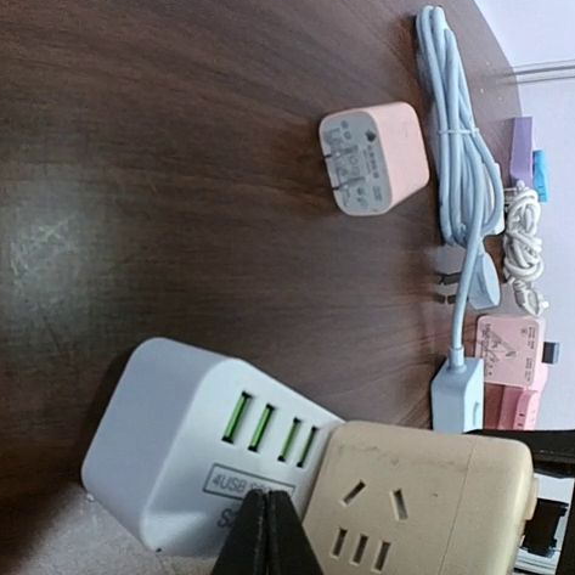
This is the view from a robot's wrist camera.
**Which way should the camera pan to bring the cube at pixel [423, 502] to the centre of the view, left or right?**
Right.

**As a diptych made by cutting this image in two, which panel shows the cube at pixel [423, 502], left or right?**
Right.

